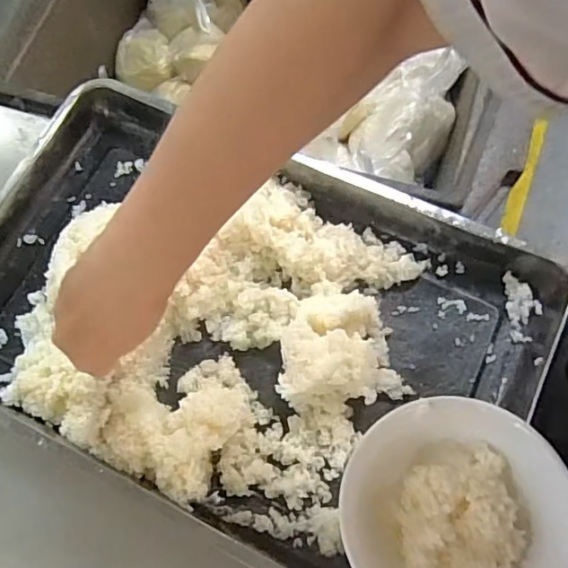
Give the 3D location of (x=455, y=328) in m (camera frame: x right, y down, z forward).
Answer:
(0.178, 0.049, 0.592)

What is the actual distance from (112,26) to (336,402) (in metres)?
0.814

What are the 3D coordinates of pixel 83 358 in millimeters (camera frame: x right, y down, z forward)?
(-141, 53, 372)

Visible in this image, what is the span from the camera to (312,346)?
20.58 inches

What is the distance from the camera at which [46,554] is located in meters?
0.514

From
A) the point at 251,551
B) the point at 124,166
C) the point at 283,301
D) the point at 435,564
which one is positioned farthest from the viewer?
the point at 124,166

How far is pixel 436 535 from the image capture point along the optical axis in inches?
16.45

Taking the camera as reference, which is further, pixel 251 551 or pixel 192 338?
pixel 192 338

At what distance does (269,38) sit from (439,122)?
620 millimetres

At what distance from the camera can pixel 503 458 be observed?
446 millimetres

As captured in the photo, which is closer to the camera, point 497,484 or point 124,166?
point 497,484

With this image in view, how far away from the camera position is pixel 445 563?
42.2 centimetres

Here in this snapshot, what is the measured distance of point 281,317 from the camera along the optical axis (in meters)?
0.570

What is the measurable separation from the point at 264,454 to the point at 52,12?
785 mm

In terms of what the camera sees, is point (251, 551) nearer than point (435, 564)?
No

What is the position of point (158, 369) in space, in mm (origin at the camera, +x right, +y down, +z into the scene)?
(-132, 91, 562)

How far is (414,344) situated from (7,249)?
1.518ft

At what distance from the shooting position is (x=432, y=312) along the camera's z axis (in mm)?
600

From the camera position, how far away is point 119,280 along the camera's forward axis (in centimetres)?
31.7

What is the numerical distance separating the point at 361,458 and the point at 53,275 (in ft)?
1.168

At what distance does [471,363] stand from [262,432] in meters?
0.226

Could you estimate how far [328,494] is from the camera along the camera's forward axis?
0.520 meters

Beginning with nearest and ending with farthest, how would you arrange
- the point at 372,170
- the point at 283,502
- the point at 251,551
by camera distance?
the point at 251,551
the point at 283,502
the point at 372,170
